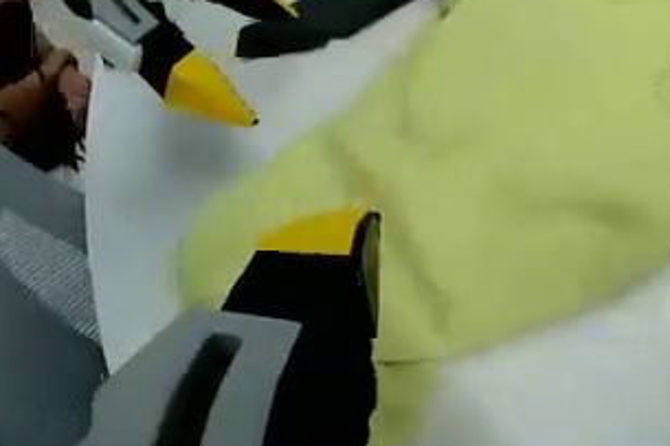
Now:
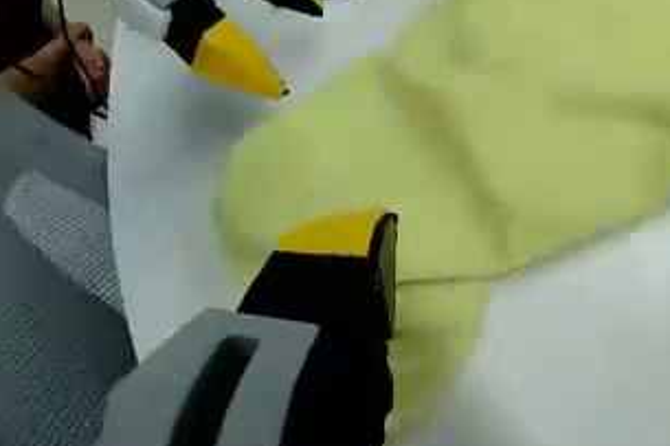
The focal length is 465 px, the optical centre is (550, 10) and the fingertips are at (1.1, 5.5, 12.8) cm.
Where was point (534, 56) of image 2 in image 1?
[487, 129]
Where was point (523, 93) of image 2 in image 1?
[474, 170]
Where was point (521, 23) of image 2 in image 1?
[475, 92]
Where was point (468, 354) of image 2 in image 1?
[416, 429]
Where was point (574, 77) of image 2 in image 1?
[526, 154]
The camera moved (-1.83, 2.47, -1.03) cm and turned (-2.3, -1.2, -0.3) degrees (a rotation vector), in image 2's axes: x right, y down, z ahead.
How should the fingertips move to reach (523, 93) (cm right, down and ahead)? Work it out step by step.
In image 1: (474, 170)
Lens distortion: too large to triangulate
Estimated depth ≈ 18.0 cm
Right of the camera = (x − centre x) × depth ÷ focal length = (523 − 550) × 18.0 ÷ 465 = -1.0 cm
Down from the camera = (y − centre y) × depth ÷ focal length = (93 − 10) × 18.0 ÷ 465 = 3.2 cm
Offset = (right, down, depth) − fingertips = (-1.0, 3.2, 18.0) − (1.1, 5.5, 12.8) = (-2.1, -2.3, 5.2) cm
Is that point where the fingertips would close? no
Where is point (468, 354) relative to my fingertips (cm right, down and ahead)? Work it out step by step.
In image 1: (416, 429)
Lens distortion: too large to triangulate
Estimated depth ≈ 12.4 cm
Right of the camera ≈ -2.8 cm
Down from the camera ≈ 11.7 cm
Offset = (right, down, depth) − fingertips = (-2.8, 11.7, 12.4) − (1.1, 5.5, 12.8) = (-3.9, 6.2, -0.4) cm
Is that point where the fingertips would close? no
